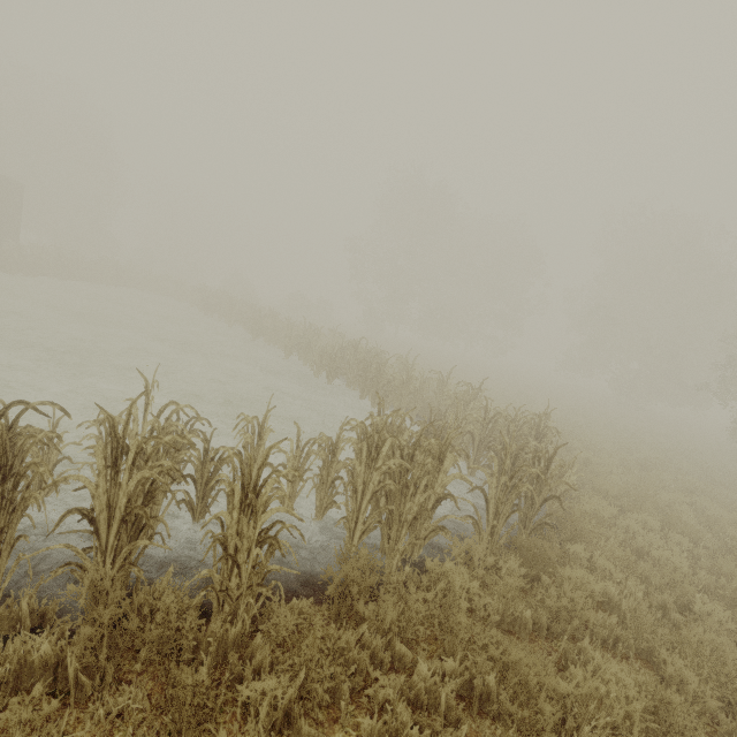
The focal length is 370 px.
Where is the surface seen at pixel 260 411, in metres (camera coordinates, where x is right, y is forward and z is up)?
(-3.02, 10.32, -1.21)

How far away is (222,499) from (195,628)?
2873 millimetres

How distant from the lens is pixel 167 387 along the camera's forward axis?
10.6 metres

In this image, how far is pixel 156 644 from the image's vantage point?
2.99m

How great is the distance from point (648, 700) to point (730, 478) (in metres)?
14.7

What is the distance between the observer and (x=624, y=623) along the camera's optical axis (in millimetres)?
4859

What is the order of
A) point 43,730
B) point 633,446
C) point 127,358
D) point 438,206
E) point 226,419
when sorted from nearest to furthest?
1. point 43,730
2. point 226,419
3. point 127,358
4. point 633,446
5. point 438,206

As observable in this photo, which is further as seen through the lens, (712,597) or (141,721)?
(712,597)

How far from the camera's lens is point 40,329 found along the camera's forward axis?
1340cm

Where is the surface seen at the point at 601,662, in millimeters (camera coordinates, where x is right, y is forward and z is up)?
(2253, 3561, -2843)

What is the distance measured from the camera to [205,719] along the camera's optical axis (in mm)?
2633

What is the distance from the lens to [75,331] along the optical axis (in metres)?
14.3

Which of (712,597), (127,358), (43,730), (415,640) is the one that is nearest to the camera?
(43,730)

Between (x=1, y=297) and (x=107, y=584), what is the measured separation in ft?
67.0

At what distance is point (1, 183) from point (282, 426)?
2768cm

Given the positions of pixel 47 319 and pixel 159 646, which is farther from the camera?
pixel 47 319

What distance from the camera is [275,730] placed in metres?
2.66

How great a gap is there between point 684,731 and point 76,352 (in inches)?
603

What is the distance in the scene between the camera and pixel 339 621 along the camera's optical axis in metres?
3.78

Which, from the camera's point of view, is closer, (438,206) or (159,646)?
(159,646)
